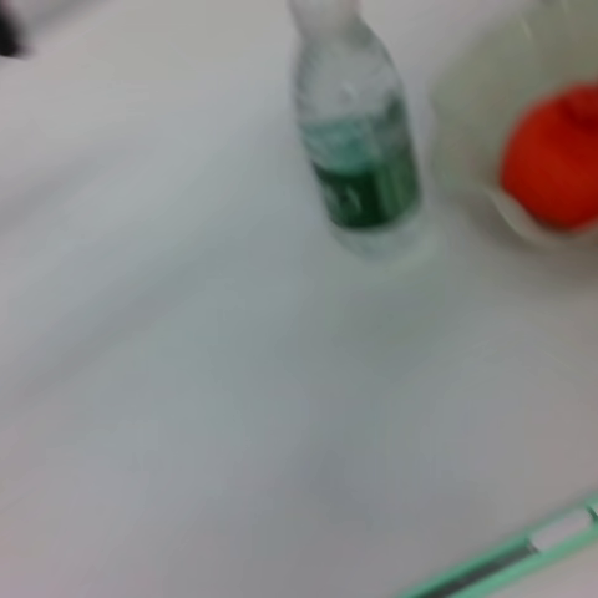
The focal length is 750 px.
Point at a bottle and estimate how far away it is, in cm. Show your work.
Pixel: (353, 118)
Opposite edges: (302, 133), (406, 115)
Apparent span = sqrt((406 - 302)^2 + (133 - 115)^2) = 106 px
True span: about 5.6 cm
Depth = focal length * true span / apparent span = 750 * 5.6 / 106 = 39.6 cm
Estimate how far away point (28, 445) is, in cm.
45.9
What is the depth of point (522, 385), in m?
0.39
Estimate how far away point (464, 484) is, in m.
0.37
